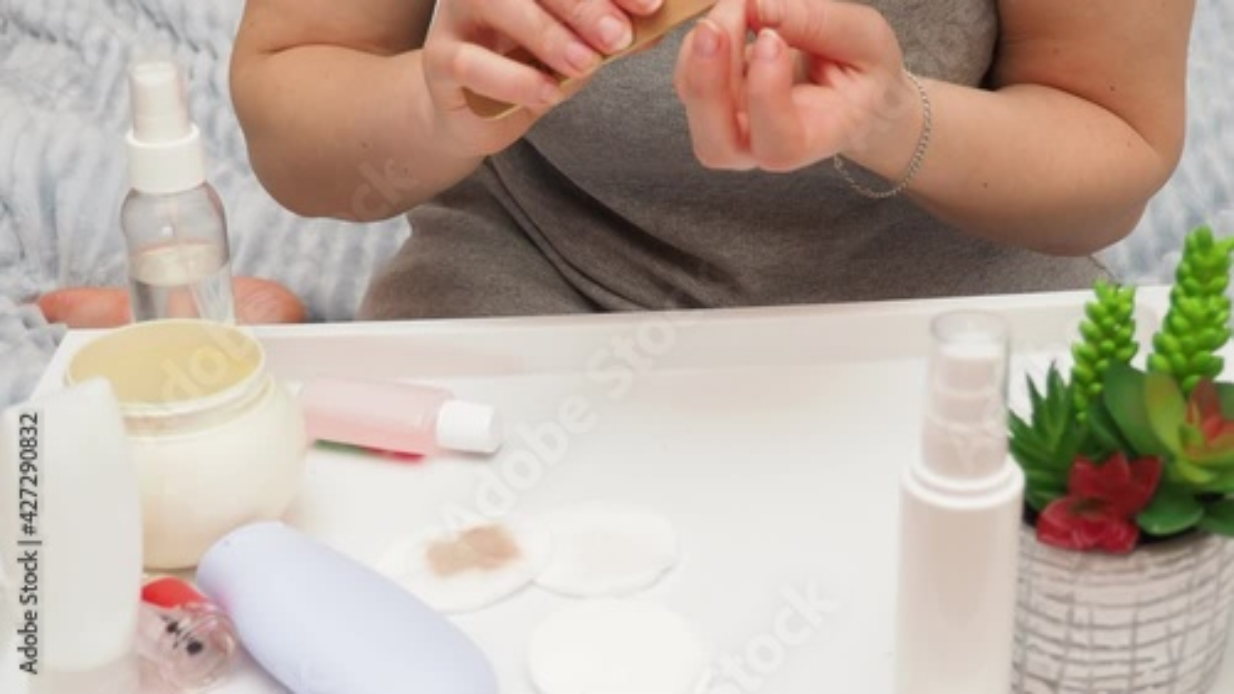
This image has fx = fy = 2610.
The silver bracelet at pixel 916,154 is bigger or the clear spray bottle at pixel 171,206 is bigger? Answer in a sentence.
The clear spray bottle comes out bigger.
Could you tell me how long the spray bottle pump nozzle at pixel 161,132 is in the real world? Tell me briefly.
Probably 0.059 m.
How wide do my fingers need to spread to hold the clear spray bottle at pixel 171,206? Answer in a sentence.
It's about 0.045 m across.
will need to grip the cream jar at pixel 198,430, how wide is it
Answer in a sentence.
That'd be about 0.093 m.
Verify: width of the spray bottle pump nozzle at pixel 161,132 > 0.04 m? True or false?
False
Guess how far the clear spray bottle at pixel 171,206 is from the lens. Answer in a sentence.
It's about 1.187 m away.
